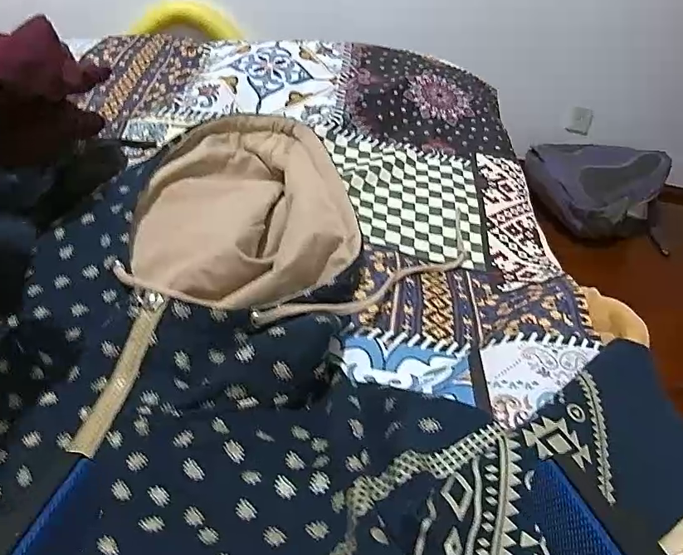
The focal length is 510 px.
**Question:** Quick sanity check: the spot at (483, 396) more than 120mm out from the camera?
(1) Yes (2) No
**Answer:** 1

**Question:** Quick check: how far is the spot at (483, 396) from the spot at (285, 479)?
(1) 125mm (2) 213mm (3) 73mm (4) 364mm
**Answer:** 1

**Question:** Depth to the spot at (153, 31), please.
(1) 1276mm (2) 785mm
**Answer:** 1

**Question:** How far is the spot at (666, 532) from me, looking through this camera?
(1) 224mm (2) 369mm (3) 135mm
**Answer:** 1

**Question:** How far does the spot at (285, 479) lie from the point of view of this shot?
(1) 1908mm (2) 493mm (3) 250mm (4) 969mm
**Answer:** 3

**Question:** How far into the scene is the spot at (67, 172), counting from the camera?
(1) 135mm (2) 235mm (3) 713mm (4) 410mm
**Answer:** 4

**Question:** In terms of distance from the camera, does the spot at (276, 163) exceed the spot at (541, 187)?
(1) Yes (2) No
**Answer:** 2

